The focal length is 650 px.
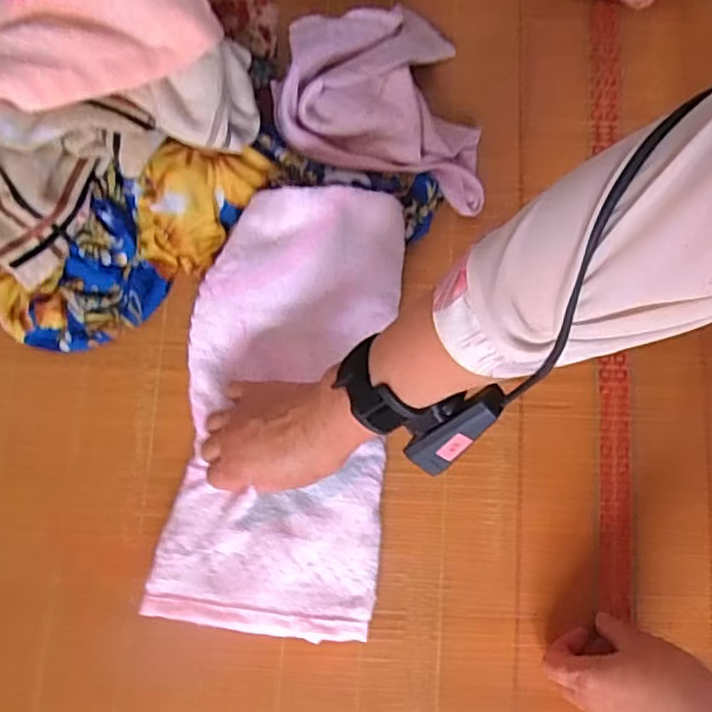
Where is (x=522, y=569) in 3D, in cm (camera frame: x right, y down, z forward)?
(13.6, 17.5, 51.1)

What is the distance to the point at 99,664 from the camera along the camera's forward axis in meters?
0.485

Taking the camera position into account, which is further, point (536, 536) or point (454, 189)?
point (454, 189)

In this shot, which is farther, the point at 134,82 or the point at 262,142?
the point at 262,142

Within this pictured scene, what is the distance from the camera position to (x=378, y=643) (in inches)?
19.46

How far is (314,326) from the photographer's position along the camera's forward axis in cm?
54.5

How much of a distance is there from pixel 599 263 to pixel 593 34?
48.9 centimetres

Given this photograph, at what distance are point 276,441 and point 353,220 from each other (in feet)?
0.655

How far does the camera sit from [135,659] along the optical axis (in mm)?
487

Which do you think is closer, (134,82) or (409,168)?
(134,82)

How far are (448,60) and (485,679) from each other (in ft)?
1.850

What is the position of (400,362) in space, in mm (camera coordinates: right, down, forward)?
(26, 5, 375)

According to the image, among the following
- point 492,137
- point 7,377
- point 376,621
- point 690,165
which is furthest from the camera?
point 492,137

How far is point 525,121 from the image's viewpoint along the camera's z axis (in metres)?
0.656

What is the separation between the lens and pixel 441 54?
66.3 cm

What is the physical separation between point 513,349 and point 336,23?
1.393 ft

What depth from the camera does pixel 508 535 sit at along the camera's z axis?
0.519 m

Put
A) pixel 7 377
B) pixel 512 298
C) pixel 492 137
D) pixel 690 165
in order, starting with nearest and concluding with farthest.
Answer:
1. pixel 690 165
2. pixel 512 298
3. pixel 7 377
4. pixel 492 137

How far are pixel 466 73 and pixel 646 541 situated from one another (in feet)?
1.524

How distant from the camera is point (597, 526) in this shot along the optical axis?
1.719 feet

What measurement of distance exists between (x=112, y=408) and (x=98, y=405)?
12 millimetres

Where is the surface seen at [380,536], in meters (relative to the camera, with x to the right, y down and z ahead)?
(0.020, 0.146, 0.505)

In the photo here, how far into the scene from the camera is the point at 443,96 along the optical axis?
0.657 m
